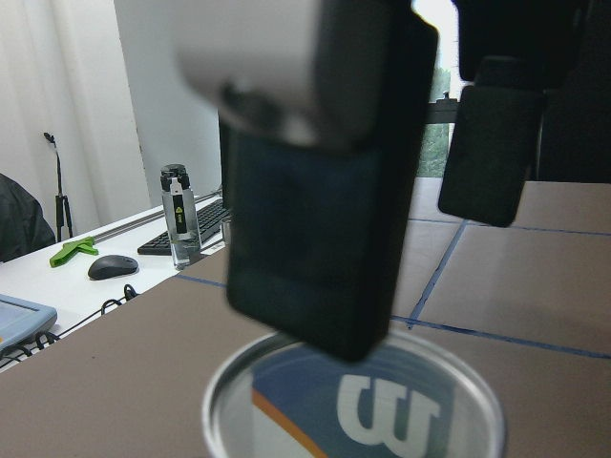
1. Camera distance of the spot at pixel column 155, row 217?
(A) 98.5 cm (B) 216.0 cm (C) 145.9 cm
(C)
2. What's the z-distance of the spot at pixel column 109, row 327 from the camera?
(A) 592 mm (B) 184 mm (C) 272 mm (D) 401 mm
(A)
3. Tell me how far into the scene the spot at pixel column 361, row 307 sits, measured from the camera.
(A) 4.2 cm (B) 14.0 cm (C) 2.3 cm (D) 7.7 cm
(D)
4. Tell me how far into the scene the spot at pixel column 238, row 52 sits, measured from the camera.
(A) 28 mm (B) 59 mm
(B)
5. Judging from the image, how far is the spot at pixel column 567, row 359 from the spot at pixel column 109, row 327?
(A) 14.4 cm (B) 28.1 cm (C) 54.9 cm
(C)
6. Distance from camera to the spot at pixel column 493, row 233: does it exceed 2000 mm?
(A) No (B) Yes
(A)
